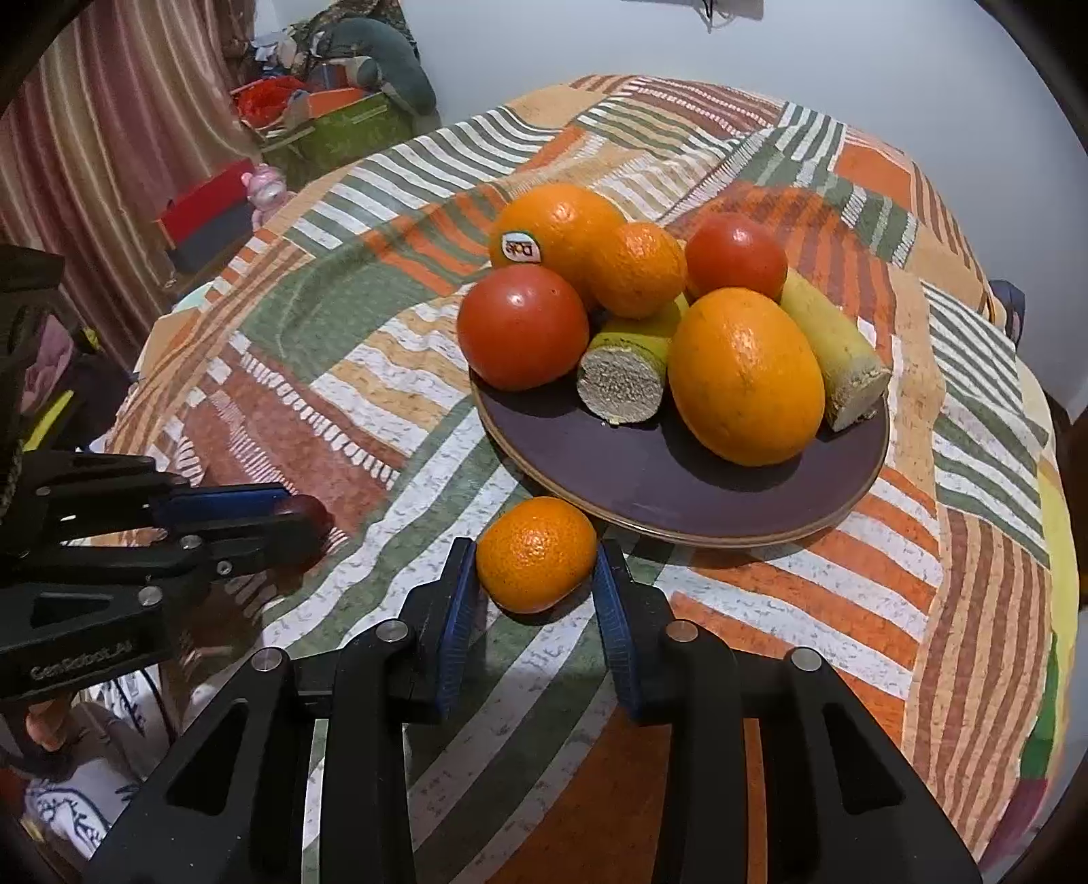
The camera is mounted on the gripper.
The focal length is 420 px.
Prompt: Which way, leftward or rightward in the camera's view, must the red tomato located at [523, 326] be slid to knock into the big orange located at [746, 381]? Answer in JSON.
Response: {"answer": "rightward"}

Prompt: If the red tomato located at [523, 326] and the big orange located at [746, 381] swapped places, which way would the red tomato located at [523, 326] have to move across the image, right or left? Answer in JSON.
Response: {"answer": "right"}

